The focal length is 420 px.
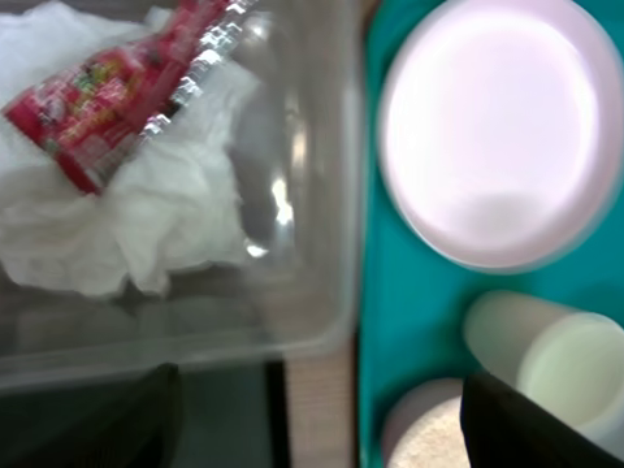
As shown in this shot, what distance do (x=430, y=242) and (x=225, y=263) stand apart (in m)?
0.14

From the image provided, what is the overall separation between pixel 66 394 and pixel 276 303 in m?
0.14

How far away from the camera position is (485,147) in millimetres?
295

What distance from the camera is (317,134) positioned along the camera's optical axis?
0.891 ft

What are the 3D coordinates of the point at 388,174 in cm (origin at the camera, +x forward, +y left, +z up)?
(27.1, -4.9, 3.8)

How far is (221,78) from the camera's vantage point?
239mm

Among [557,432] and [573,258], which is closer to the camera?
[557,432]

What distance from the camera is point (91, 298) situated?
0.785 ft

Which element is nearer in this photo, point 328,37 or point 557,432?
point 557,432

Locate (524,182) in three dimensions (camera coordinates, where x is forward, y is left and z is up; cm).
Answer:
(30.5, -15.7, 3.8)

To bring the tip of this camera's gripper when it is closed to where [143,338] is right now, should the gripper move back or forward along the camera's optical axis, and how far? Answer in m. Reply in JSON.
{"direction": "forward", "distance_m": 0.132}

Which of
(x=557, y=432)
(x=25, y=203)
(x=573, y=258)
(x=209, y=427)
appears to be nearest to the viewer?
(x=557, y=432)

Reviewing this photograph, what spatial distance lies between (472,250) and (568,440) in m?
0.26

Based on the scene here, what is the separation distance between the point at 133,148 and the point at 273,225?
9.5 cm

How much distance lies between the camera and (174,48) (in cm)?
20.9

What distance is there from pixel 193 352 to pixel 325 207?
129 millimetres

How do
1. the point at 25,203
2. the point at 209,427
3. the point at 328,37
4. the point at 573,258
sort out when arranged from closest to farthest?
the point at 25,203
the point at 328,37
the point at 209,427
the point at 573,258

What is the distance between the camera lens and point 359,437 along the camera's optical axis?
316 millimetres

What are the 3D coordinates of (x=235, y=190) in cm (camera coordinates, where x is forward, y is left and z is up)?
(26.2, 4.7, 2.7)

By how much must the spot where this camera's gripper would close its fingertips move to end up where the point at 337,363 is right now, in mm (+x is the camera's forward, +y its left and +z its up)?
(213, -17, -60)

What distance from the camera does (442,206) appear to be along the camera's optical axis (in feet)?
0.97

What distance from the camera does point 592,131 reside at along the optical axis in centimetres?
30.7

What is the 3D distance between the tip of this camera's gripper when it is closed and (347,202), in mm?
99

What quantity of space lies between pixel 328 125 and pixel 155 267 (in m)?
0.14

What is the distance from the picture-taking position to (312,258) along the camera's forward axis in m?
0.29

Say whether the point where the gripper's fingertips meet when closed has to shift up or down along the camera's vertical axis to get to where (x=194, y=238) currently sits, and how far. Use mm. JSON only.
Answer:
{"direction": "up", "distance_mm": 31}

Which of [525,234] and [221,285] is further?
[525,234]
